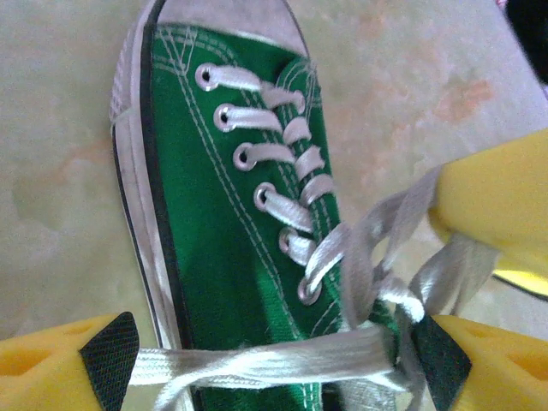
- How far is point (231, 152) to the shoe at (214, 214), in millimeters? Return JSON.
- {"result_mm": 24}
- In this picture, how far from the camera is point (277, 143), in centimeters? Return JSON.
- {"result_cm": 11.7}
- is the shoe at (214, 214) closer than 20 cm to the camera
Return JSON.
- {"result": true}
